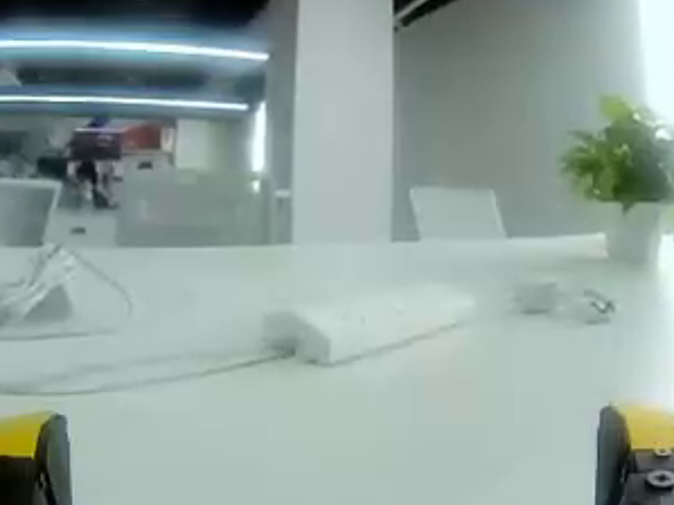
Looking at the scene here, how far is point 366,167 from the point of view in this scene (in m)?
3.383

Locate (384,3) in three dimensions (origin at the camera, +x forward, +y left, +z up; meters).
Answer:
(3.230, -0.371, 1.856)

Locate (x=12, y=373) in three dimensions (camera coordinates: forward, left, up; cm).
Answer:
(26.3, 21.7, -8.9)

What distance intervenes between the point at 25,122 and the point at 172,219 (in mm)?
3921

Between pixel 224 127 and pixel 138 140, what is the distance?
899 mm

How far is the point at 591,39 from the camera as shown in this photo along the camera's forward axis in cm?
221.1

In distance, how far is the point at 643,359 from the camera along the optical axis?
339 mm

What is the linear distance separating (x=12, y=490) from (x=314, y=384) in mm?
256

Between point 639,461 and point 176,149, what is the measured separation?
4.874 metres

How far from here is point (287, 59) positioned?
3.251 meters

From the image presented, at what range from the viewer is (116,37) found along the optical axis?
3.870 m

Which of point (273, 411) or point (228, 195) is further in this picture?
point (228, 195)

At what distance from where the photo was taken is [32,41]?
3540 millimetres

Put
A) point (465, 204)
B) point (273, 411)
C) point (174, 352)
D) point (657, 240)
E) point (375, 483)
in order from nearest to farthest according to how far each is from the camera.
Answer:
point (375, 483) < point (273, 411) < point (174, 352) < point (657, 240) < point (465, 204)

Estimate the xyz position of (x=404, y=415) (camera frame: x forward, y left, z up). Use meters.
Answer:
(0.276, -0.041, -0.100)

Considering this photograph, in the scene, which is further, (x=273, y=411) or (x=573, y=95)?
(x=573, y=95)

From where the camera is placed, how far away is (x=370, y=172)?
11.142 feet

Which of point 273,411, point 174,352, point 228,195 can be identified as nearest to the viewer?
point 273,411

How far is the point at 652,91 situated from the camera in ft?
6.323

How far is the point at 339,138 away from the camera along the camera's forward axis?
3.297 meters

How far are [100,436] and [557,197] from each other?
2753mm

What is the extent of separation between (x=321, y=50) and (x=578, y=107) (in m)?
1.781

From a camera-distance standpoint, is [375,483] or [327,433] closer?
[375,483]
